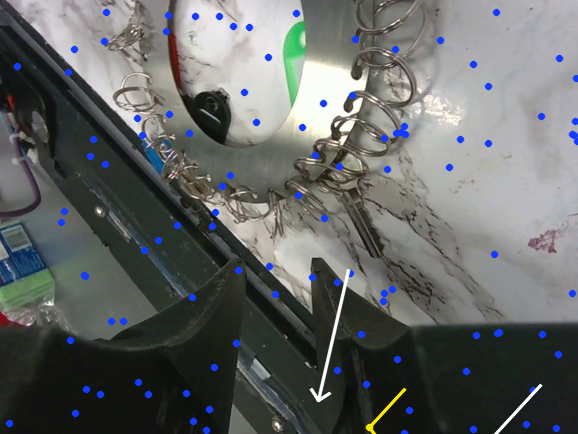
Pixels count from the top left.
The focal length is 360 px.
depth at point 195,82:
184 mm
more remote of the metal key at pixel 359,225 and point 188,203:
point 188,203
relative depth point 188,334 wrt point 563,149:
-24 mm
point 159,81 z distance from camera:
195 mm
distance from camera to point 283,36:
140 mm
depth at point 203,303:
95 mm
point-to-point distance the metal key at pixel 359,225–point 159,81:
137 mm
